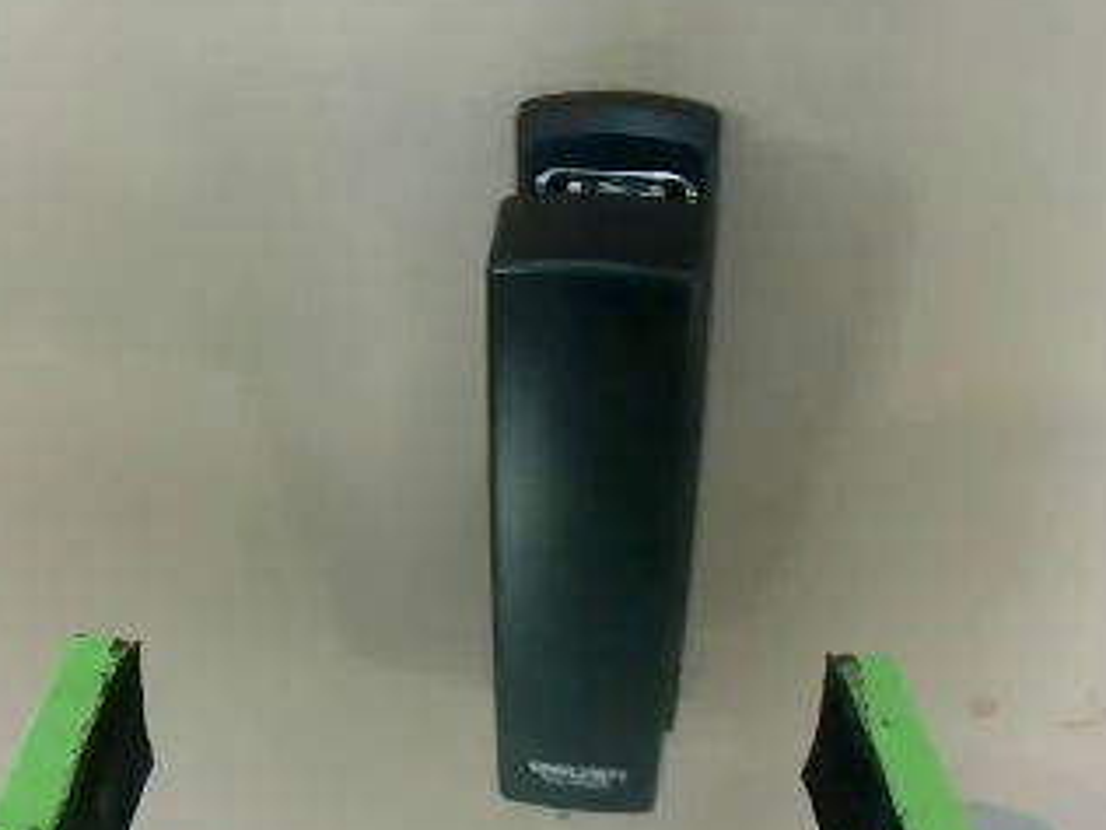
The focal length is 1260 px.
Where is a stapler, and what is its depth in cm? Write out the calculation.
Pixel: (596, 467)
Opposite edges: (486, 443), (696, 457)
Apparent size = sqrt((696 - 486)^2 + (457 - 443)^2) = 210 px
True size ≈ 2.8 cm
Distance = focal length * true size / apparent size = 1260 * 2.8 / 210 = 16.8 cm
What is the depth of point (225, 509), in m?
0.241
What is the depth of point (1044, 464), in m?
0.202
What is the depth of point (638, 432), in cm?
16.2
